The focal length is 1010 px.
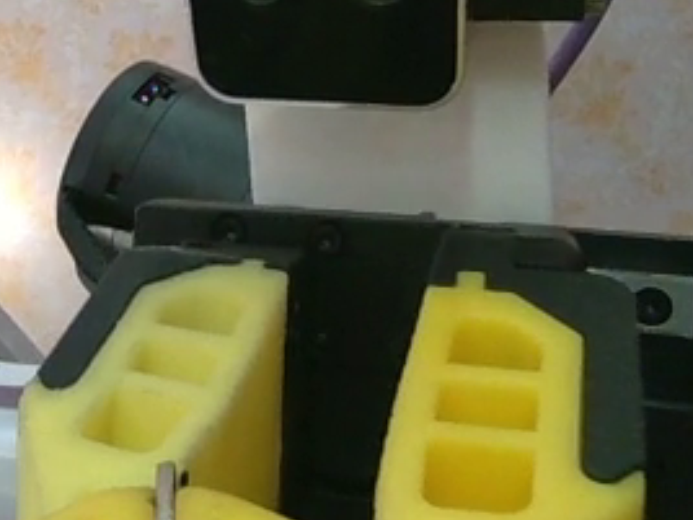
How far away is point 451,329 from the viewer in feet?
0.437

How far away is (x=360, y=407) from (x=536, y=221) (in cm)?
4.1

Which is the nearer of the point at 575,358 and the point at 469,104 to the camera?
the point at 575,358

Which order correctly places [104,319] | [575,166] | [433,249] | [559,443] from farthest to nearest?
[575,166], [433,249], [104,319], [559,443]

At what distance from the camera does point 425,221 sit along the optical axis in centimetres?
15.7

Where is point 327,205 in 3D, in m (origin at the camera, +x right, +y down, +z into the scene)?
(-0.004, -0.010, 0.176)

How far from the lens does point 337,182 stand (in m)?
0.174

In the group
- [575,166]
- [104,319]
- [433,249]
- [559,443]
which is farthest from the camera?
[575,166]

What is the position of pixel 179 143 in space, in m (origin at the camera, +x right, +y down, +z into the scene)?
(-0.044, -0.031, 0.263)

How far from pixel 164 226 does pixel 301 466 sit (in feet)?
0.147

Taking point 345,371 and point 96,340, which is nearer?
point 96,340

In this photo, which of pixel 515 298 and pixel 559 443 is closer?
pixel 559 443

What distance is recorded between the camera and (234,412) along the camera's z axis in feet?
0.408

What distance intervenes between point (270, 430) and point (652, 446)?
0.193 ft

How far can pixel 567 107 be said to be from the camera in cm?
64.3

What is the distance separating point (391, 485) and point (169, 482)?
27 millimetres

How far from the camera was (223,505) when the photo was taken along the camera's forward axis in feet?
0.287

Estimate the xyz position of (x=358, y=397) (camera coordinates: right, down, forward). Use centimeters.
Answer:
(0.1, 2.1, 16.6)

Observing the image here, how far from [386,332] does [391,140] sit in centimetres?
3.1

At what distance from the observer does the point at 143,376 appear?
12.7 cm

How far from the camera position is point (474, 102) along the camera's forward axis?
0.530ft

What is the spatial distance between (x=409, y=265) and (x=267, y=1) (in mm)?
46

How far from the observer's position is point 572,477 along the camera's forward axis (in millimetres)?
111
